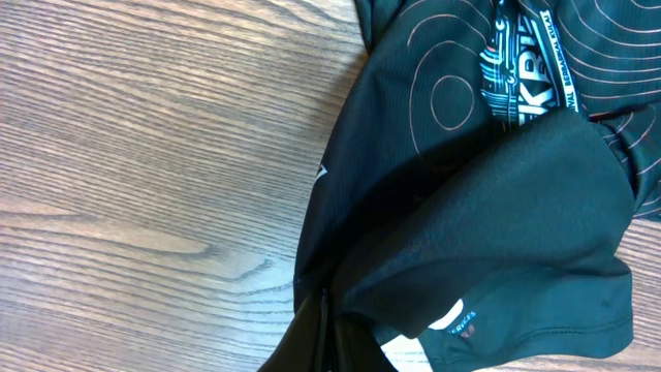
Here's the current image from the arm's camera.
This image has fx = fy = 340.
### Find the distance between the spot at (619, 84) and the spot at (218, 270). I need it in cm.
~25.4 cm

### What's the distance to the spot at (93, 288) from the camera position, in cm?
~23.3 cm

### distance from camera to the spot at (619, 84), in cm?
~17.1 cm

### Order the spot at (38, 293) and the spot at (598, 118) by distance to the camera: which is closest?
The spot at (598, 118)

### How far is the spot at (38, 293) away from the spot at (270, 304), in cm?
~16.8 cm

### Measure the straight-line distance from the spot at (598, 118) to the spot at (463, 338). I need it in cm.
~14.9 cm

### Tell me the distance from the camera to the spot at (270, 304). I need it in cm.
~22.6 cm

### Find the distance between the spot at (218, 270) and the camera. I need it in cm.
~22.3 cm

